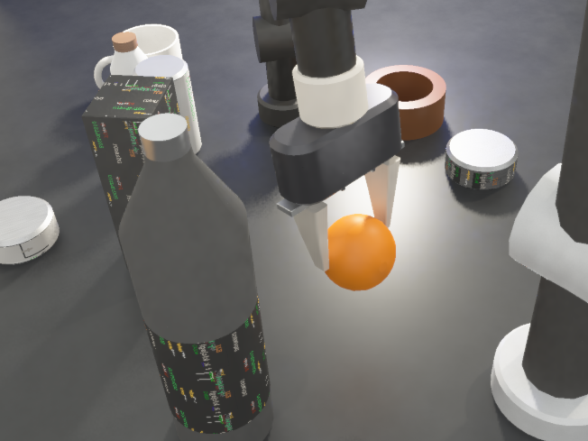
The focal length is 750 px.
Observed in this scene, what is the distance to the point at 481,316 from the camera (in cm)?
73.8

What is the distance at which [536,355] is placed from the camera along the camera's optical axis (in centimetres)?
61.2

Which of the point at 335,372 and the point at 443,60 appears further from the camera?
the point at 443,60

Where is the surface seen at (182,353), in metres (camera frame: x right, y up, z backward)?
(-0.081, -0.097, -0.546)

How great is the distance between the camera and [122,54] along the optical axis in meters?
0.948

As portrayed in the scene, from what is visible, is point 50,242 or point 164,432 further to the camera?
point 50,242

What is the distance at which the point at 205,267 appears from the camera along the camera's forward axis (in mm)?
491

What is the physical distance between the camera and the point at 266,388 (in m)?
0.625

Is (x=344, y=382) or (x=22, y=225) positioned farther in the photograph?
(x=22, y=225)

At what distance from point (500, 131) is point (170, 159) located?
0.618 m

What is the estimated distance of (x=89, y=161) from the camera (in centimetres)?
97.6

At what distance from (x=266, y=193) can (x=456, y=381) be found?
34.0 cm

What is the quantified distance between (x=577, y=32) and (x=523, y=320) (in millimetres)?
616

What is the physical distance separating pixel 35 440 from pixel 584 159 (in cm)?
51.2

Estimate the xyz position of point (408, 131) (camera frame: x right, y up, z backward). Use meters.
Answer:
(0.148, 0.115, -0.960)

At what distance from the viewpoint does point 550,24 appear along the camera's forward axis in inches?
46.44

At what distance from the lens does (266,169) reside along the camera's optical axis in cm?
94.1

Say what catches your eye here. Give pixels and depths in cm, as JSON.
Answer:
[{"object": "bottle", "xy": [197, 295], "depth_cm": 50.5}, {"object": "can", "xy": [17, 230], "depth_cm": 82.8}]
